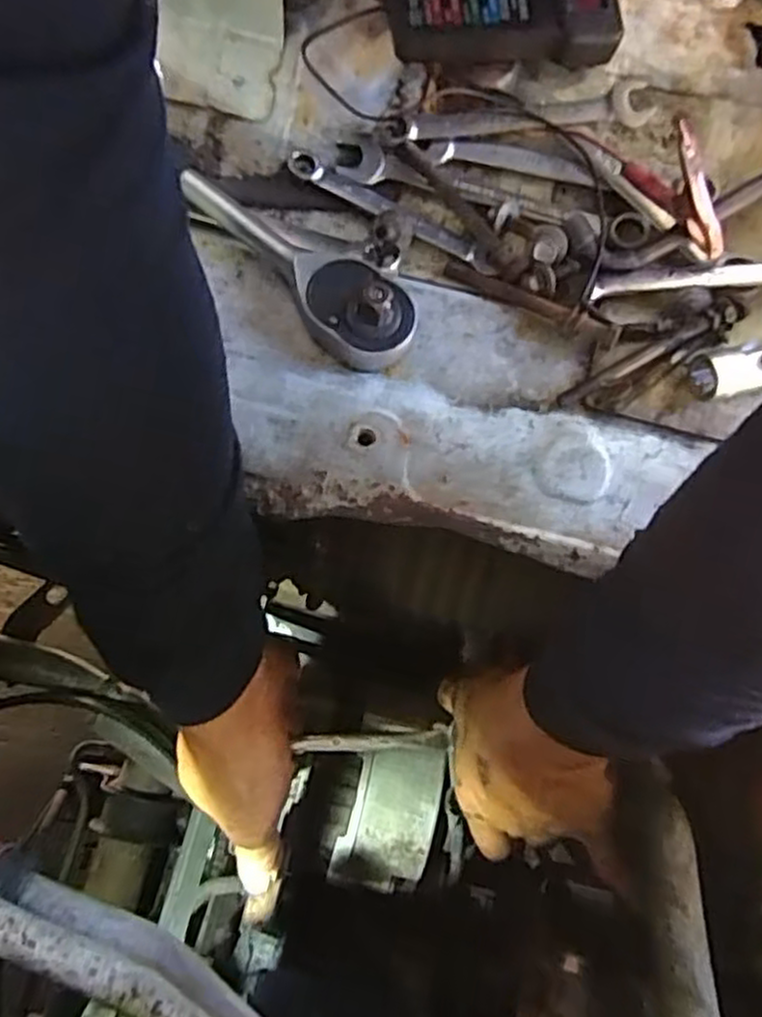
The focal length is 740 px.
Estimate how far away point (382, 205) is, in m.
0.385
